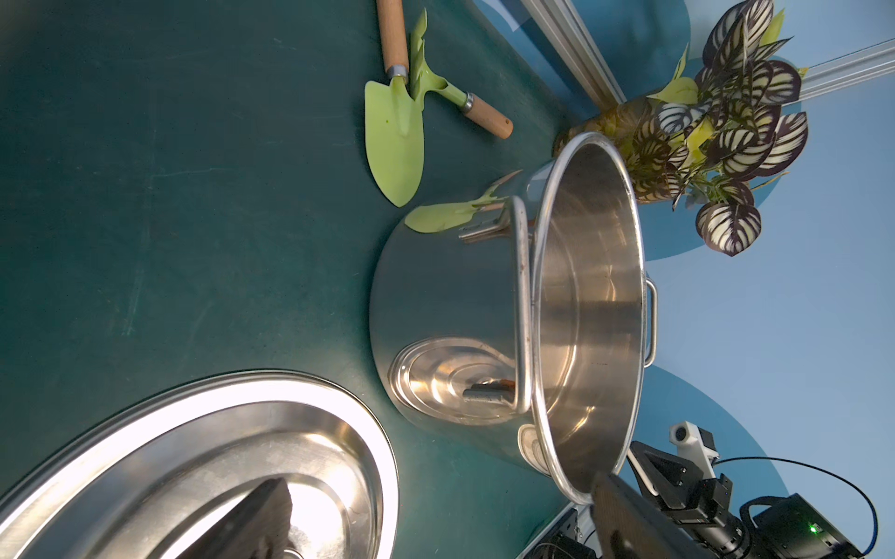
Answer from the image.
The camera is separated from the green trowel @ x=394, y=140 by 29.7 cm.
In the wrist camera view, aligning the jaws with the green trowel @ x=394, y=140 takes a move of 4.6 cm to the left and 7.3 cm up.
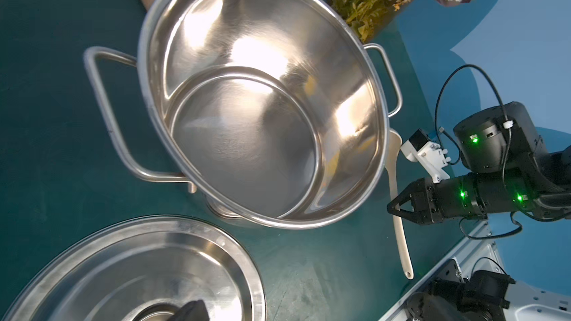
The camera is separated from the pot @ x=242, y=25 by 28.1 cm.
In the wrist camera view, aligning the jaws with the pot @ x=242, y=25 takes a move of 9.3 cm to the left and 10.6 cm up.
